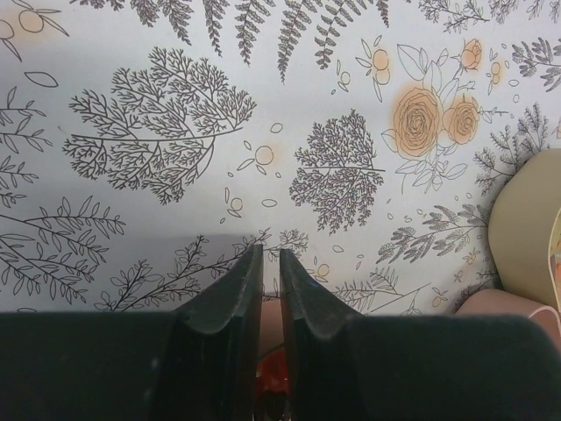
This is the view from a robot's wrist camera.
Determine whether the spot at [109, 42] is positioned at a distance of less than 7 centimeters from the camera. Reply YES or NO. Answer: NO.
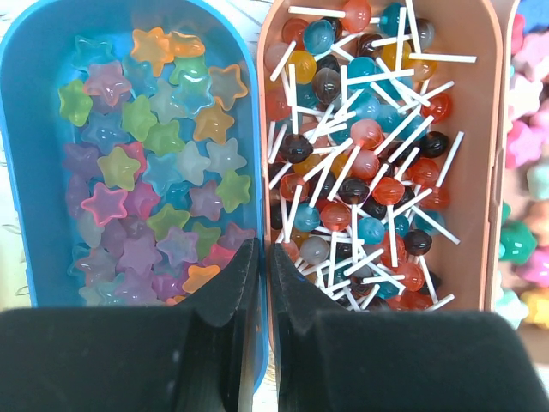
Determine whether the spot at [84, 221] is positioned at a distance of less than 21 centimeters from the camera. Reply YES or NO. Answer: YES.
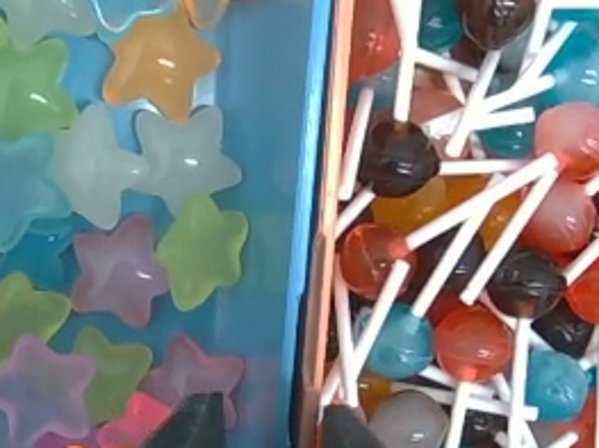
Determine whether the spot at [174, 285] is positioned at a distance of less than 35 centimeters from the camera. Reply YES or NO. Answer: YES.
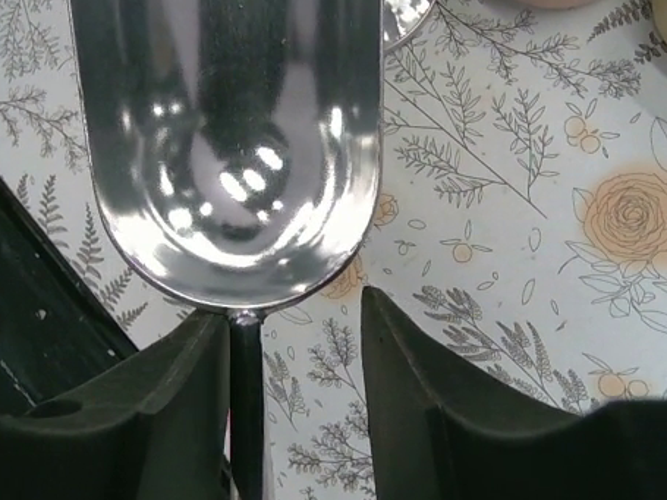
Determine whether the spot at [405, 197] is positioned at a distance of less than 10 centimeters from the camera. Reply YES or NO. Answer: NO.
